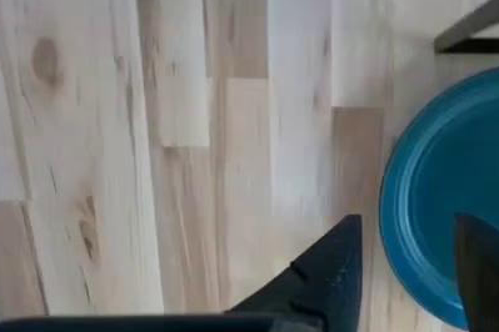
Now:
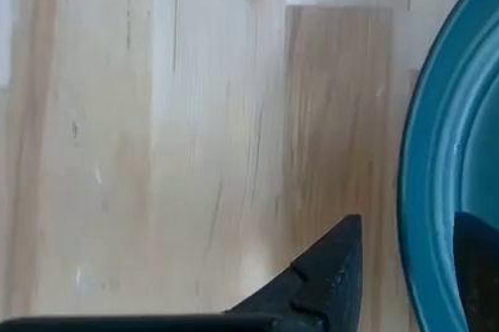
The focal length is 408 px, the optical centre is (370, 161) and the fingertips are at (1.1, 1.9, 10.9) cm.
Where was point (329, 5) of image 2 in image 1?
[352, 106]
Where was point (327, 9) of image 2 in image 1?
[350, 109]
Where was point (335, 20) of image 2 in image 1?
[354, 116]
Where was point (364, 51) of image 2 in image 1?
[369, 131]
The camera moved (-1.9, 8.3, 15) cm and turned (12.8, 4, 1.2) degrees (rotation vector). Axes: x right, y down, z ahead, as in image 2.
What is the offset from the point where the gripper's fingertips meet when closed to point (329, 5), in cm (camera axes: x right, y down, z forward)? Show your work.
Match in image 1: (352, 106)
Lens distortion: small
Without the rotation = (352, 106) rotated by (-12.8, -4, -1.2) degrees = (323, 198)
Parallax in y = 198 - 5 = 193 px
Pixels from centre = 198 - 161 = 37 px
Depth = (focal length * move down - pixels from centre * move ahead) / parallax = (408 * 8.3 - 37 * 15) / 193 = (3386.4 - 555) / 193 = 2831.4 / 193 = 14.7 cm
Right of the camera = (x - centre x) * depth / focal length = (329 - 370) * 14.7 / 408 = -1.5 cm
Down from the camera = (y - centre y) * depth / focal length = (5 - 161) * 14.7 / 408 = -5.6 cm
Offset = (right, down, depth) - fingertips = (-1.5, -5.6, 14.7) - (1.1, 1.9, 10.9) = (-2.6, -7.5, 3.8) cm
Would closing now pinch that exact spot? no
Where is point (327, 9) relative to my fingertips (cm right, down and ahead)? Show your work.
Match in image 1: (350, 109)
Lens distortion: small
Without the rotation = (350, 109) rotated by (-12.8, -4, -1.2) degrees = (321, 201)
Parallax in y = 201 - 9 = 192 px
Pixels from centre = 201 - 161 = 40 px
Depth = (focal length * move down - pixels from centre * move ahead) / parallax = (408 * 8.3 - 40 * 15) / 192 = (3386.4 - 600) / 192 = 2786.4 / 192 = 14.5 cm
Right of the camera = (x - centre x) * depth / focal length = (327 - 370) * 14.5 / 408 = -1.5 cm
Down from the camera = (y - centre y) * depth / focal length = (9 - 161) * 14.5 / 408 = -5.4 cm
Offset = (right, down, depth) - fingertips = (-1.5, -5.4, 14.5) - (1.1, 1.9, 10.9) = (-2.6, -7.3, 3.6) cm
Would closing now pinch that exact spot? no
